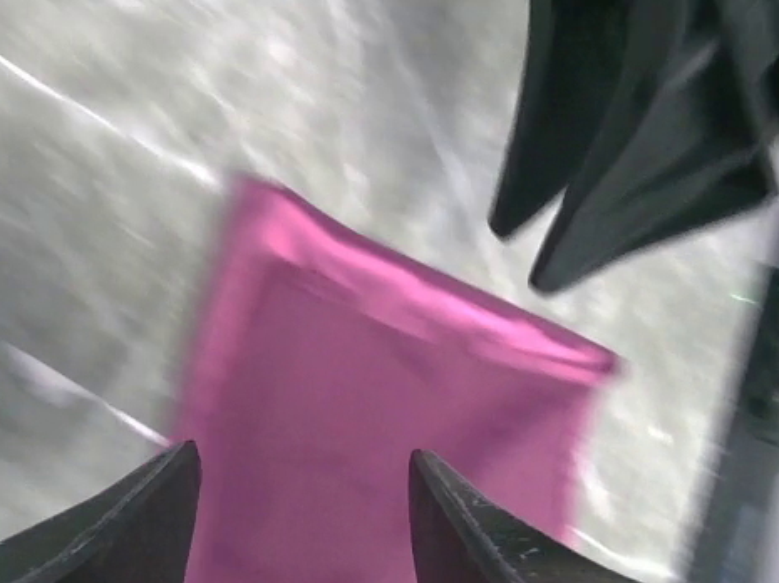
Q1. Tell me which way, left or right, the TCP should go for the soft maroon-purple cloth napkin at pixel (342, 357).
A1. Right

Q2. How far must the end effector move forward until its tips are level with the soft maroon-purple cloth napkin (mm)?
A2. 106 mm

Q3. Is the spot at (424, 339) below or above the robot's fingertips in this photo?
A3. Above

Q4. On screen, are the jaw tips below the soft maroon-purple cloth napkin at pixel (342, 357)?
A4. Yes

